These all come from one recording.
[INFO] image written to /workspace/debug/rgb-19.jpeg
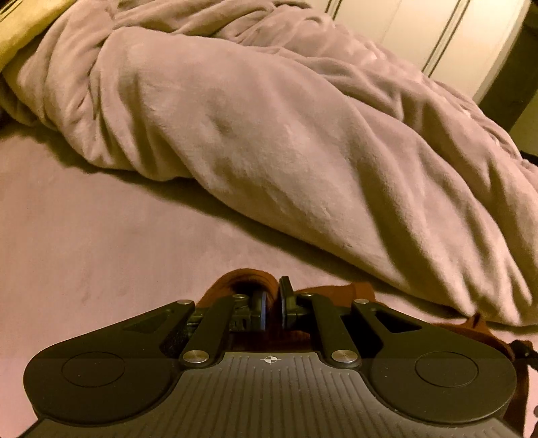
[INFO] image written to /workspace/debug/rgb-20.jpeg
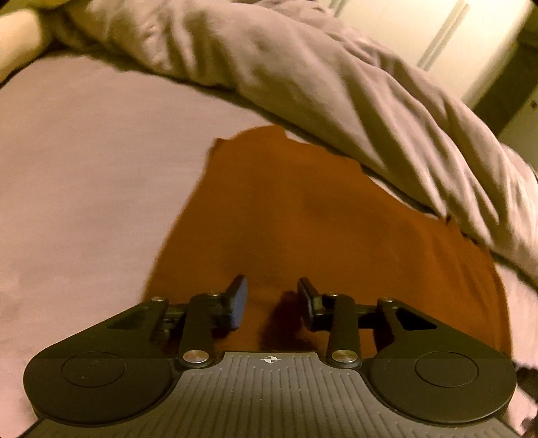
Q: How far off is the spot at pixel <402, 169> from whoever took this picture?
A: 30.4 cm
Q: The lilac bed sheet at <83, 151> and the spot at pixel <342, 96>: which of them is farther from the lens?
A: The spot at pixel <342, 96>
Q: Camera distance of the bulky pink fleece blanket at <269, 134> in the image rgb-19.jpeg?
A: 19.1 cm
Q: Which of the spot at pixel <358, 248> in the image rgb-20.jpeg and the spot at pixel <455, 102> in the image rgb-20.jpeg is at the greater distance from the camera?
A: The spot at pixel <455, 102> in the image rgb-20.jpeg
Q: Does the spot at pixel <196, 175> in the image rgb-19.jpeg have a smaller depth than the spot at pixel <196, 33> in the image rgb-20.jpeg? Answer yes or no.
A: Yes
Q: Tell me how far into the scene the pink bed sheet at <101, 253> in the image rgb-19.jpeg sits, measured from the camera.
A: 19.2 cm
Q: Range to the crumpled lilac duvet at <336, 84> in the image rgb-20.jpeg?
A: 28.3 cm
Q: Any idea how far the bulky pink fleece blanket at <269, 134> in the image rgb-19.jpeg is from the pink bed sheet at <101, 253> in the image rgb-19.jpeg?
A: 18.4 cm
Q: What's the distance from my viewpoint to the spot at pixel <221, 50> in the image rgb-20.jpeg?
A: 27.3 cm
